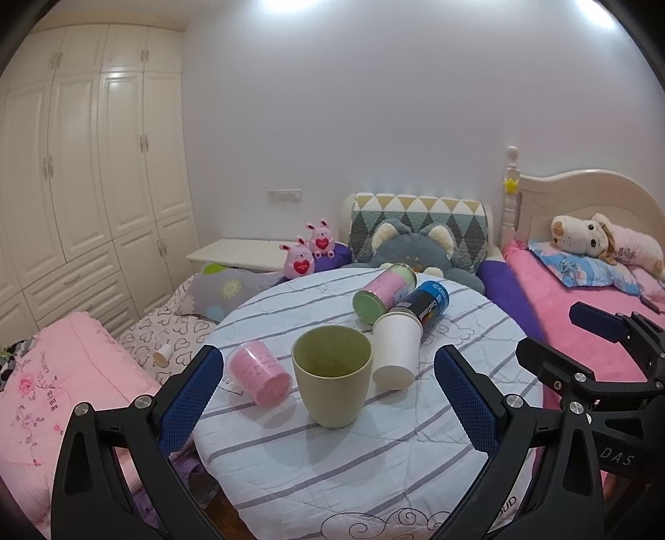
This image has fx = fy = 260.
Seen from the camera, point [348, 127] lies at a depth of 1189 mm.
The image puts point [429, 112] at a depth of 993 mm.
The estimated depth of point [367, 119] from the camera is 1132 mm.
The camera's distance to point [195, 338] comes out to 1053 mm.
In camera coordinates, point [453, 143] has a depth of 1018 mm.
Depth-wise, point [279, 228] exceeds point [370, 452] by 1415 mm.
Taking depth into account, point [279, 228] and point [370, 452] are 1533 mm apart.
